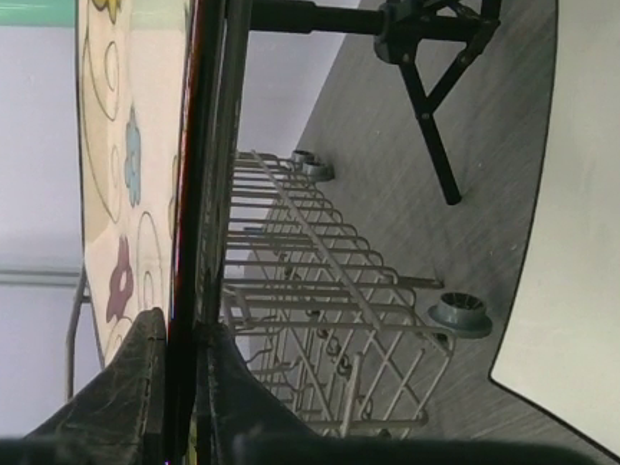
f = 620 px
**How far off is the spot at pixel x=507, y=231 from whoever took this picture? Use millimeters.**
389

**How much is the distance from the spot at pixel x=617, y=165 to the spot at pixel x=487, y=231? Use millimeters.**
112

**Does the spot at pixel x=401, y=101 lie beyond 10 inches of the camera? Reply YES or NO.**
YES

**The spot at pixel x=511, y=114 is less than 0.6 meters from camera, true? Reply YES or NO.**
YES

